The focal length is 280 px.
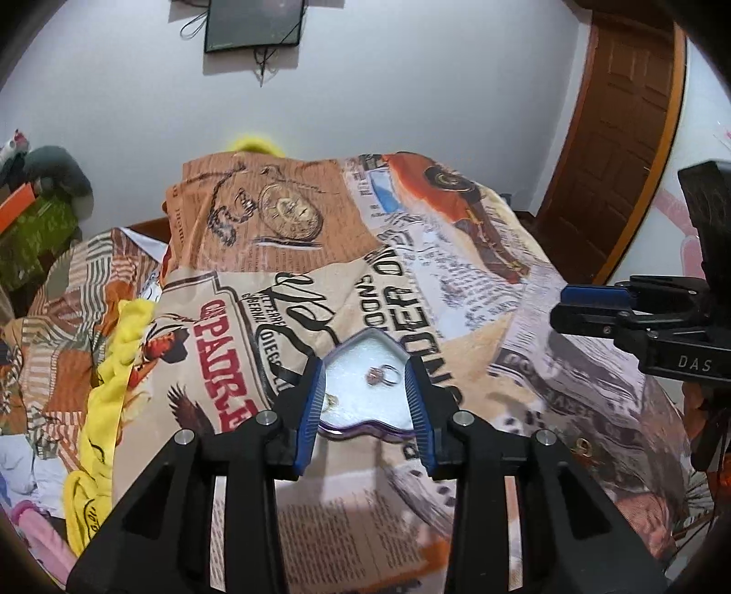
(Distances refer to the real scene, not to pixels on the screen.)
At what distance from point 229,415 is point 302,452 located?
164mm

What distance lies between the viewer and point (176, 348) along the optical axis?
0.720 ft

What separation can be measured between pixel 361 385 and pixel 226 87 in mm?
1286

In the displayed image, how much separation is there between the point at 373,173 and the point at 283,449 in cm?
72.9

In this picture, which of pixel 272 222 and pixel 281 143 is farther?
pixel 281 143

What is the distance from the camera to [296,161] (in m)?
0.613

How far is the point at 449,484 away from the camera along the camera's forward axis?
174mm

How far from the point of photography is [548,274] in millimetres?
409

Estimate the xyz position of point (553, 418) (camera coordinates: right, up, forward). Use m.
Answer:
(0.170, -0.113, 0.195)

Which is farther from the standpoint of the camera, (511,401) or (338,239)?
(338,239)

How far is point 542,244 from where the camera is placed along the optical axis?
1848 millimetres

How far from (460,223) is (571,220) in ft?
5.615

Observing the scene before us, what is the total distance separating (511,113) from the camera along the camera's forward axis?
1.329 meters

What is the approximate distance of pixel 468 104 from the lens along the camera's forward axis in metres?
1.241

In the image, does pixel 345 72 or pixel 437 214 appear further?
pixel 345 72

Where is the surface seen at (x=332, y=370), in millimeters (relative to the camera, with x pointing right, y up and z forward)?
(-28, -63, 228)

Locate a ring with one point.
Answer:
(382, 376)

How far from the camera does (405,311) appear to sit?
308 mm
